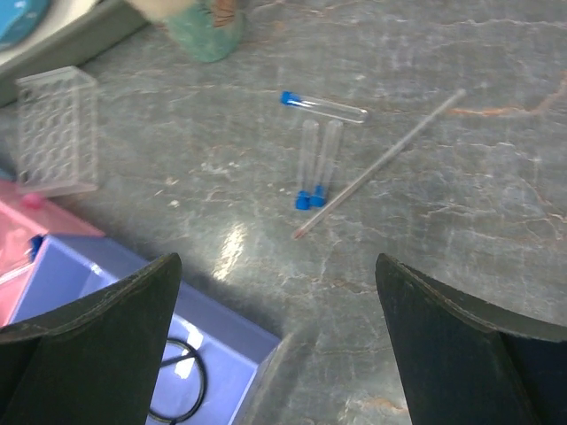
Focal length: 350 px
Seen from the wrist camera, the pink bin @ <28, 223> is offset from the fingertips by 9.1 inches left.
The lateral correction needed for the blue cap @ <302, 203> is to the right.
Moving straight along its axis, the tool tip reaches the level of the pink bin after 4.7 inches.
The blue cap @ <302, 203> appears at a camera distance of 12.7 inches.
